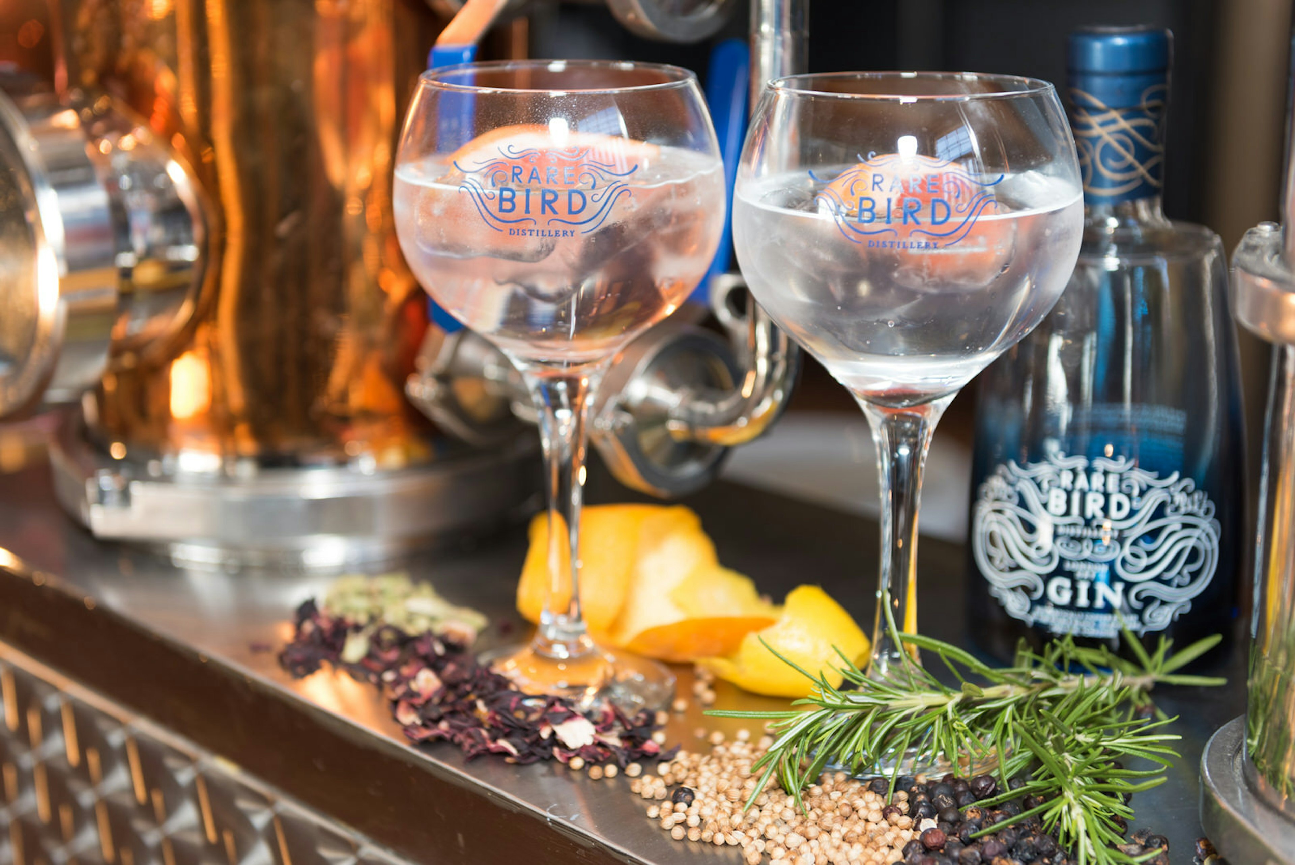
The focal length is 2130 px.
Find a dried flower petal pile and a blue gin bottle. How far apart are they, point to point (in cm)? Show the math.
Dried flower petal pile: pixel (465, 694), depth ≈ 73.1 cm
Blue gin bottle: pixel (1117, 401), depth ≈ 71.4 cm
Offset in the image plane ≈ 24.1 cm
Depth offset = 73.1 − 71.4 = 1.7 cm
Total distance = √(offset in the image plane² + depth offset²) = √(24.1² + 1.7²) = 24.2 cm
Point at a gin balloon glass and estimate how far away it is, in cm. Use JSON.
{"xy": [559, 274], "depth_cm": 66.4}
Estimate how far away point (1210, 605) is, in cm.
73.2
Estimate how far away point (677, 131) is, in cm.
67.4
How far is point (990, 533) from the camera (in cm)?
73.7
